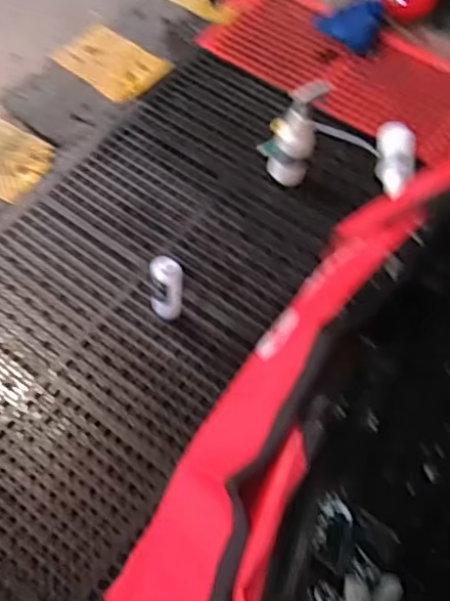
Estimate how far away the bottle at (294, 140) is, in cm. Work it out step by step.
Opposite edges: (317, 79), (280, 185)
True size: about 31.5 cm
Apparent size = sqrt((317 - 280)^2 + (185 - 79)^2) = 112 px
Focal length: about 630 px
Depth = focal length * true size / apparent size = 630 * 31.5 / 112 = 177.2 cm
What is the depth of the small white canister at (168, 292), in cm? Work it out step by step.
Opposite edges: (165, 256), (165, 321)
True size: about 16.4 cm
Apparent size = 321 - 256 = 65 px
Depth = focal length * true size / apparent size = 630 * 16.4 / 65 = 159.0 cm
